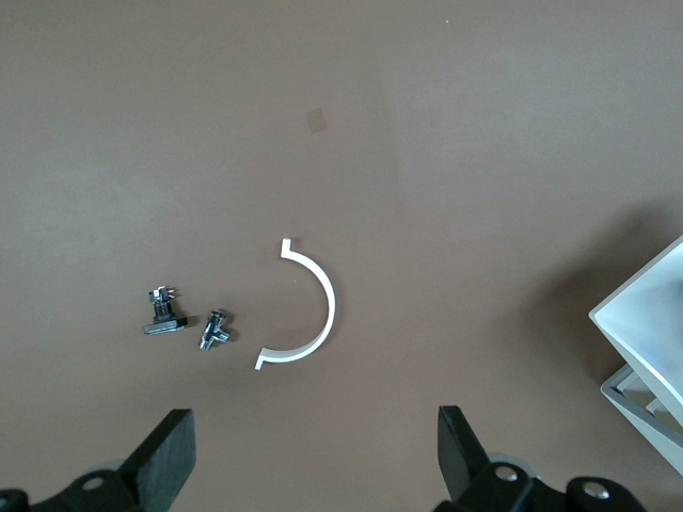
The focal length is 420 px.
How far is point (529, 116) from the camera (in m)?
0.556
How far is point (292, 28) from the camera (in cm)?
54.5
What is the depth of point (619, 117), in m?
0.553
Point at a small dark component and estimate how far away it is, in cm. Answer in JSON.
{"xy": [167, 322], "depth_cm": 58.6}
